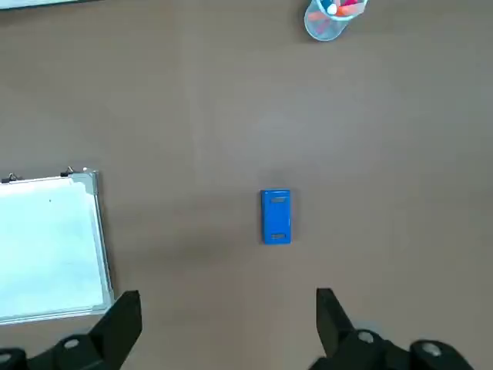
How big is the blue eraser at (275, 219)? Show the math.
Physical span ≈ 11.0 cm
Edges: (275, 189), (276, 243)
Apparent span = √((276 - 275)² + (243 - 189)²) = 54 px
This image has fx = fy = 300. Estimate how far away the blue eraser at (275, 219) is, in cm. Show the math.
Depth = focal length × physical span / apparent span = 300 × 11.0 / 54 = 61.1 cm
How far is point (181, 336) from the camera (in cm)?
64.1
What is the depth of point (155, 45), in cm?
58.4
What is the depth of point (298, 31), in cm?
58.7
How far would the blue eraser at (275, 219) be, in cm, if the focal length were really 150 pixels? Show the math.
Depth = focal length × physical span / apparent span = 150 × 11.0 / 54 = 30.6 cm
